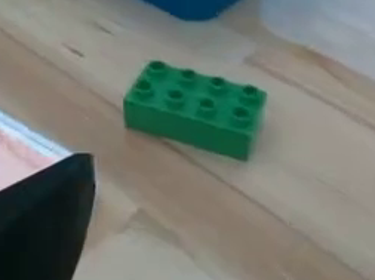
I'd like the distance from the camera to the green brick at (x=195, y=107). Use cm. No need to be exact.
Around 23 cm
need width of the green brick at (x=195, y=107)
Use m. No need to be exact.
Around 0.04 m
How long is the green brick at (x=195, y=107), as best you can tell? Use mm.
Around 64 mm
